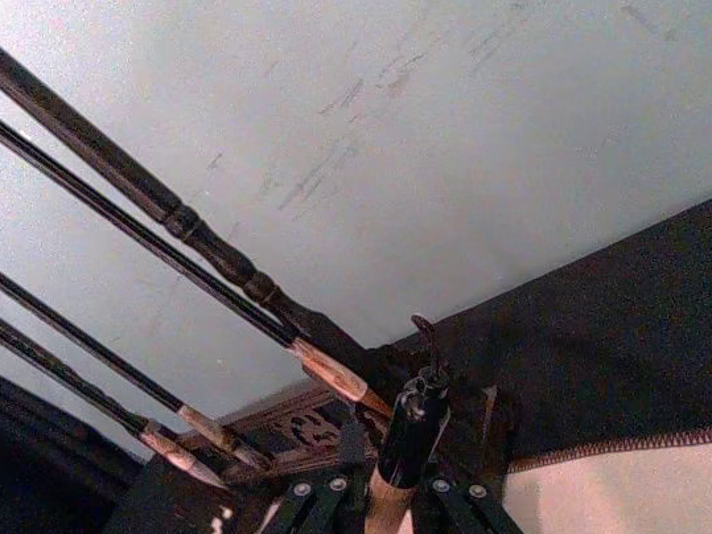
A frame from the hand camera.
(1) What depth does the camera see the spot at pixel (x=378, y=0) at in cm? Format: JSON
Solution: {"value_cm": 28.1}
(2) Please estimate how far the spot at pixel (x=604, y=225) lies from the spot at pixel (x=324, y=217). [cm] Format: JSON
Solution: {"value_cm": 19.9}
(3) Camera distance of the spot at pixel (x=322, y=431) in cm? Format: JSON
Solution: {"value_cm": 29.2}
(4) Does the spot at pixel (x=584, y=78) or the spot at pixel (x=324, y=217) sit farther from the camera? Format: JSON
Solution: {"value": "spot at pixel (x=324, y=217)"}
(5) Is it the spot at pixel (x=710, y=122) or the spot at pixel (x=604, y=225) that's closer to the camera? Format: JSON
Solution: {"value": "spot at pixel (x=710, y=122)"}
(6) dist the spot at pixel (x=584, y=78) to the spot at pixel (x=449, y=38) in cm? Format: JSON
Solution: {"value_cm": 7.5}
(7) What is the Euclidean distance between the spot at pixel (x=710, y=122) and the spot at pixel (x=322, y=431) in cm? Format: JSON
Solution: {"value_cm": 26.4}
